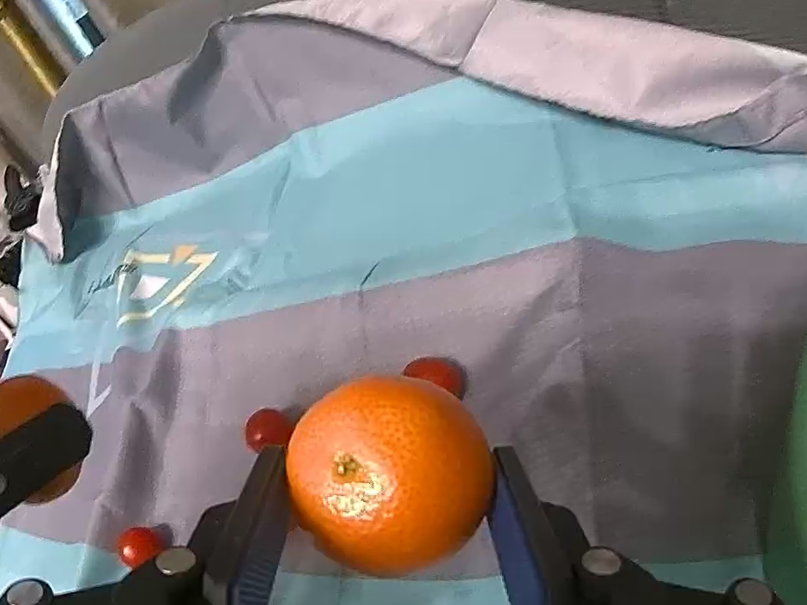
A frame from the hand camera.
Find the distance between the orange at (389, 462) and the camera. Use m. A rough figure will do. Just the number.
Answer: 0.10
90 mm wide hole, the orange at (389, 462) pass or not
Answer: Yep.
